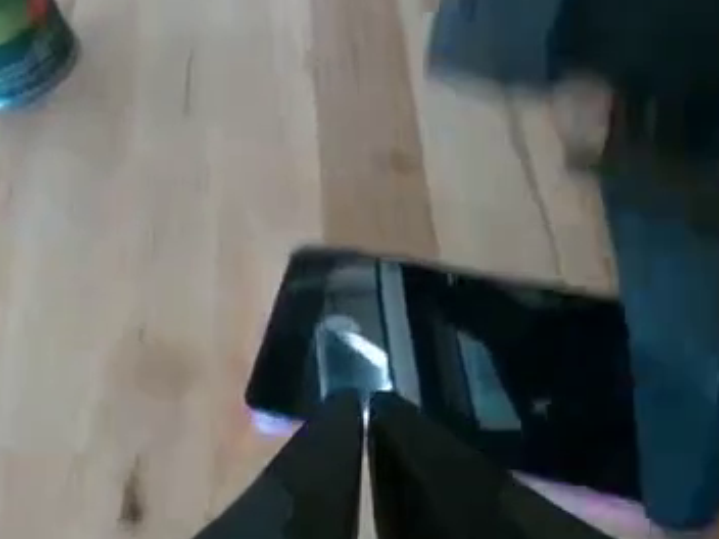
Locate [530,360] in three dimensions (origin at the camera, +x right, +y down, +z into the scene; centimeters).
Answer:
(5.6, 3.1, 22.6)

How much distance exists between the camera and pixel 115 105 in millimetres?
300

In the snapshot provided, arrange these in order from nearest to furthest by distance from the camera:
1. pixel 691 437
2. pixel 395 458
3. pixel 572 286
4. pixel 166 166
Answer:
pixel 395 458, pixel 691 437, pixel 572 286, pixel 166 166

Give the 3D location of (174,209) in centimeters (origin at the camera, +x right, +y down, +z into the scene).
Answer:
(-7.6, -2.5, 26.7)

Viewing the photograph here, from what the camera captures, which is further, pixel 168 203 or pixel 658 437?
pixel 168 203

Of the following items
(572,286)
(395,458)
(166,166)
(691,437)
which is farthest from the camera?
(166,166)

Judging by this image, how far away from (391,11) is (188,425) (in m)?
0.218

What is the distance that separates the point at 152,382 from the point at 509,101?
186 millimetres

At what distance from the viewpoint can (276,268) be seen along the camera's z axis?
250mm

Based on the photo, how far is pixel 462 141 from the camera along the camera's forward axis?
0.918ft

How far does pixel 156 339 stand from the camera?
23.6 cm

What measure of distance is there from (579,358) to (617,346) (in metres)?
0.014

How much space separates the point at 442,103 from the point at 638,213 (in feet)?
0.545

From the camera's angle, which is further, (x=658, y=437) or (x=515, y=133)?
(x=515, y=133)

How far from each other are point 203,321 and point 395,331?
2.77 inches

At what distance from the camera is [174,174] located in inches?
10.91

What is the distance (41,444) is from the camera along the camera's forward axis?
0.709ft

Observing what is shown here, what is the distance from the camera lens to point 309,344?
0.232m

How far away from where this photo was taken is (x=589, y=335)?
0.231 metres

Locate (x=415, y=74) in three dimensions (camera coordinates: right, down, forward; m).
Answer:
(0.024, -0.086, 0.301)

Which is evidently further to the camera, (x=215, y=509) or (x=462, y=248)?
(x=462, y=248)

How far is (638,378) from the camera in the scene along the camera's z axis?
0.142 m

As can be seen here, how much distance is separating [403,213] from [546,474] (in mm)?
109
